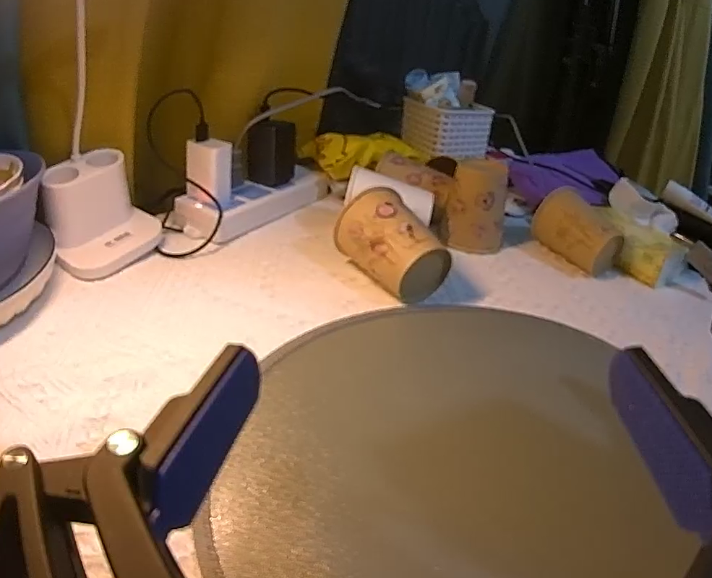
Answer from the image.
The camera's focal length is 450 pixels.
What's the range from the camera to point (x=593, y=517)?
Answer: Around 18.4 cm.
What's the z-distance of point (x=528, y=94) from the camera?
Answer: Around 108.3 cm.
which is deeper point (x=442, y=258) or point (x=666, y=88)
Answer: Point (x=666, y=88).
I want to know how far point (x=517, y=278) is from the camera.
Answer: Around 39.8 cm.
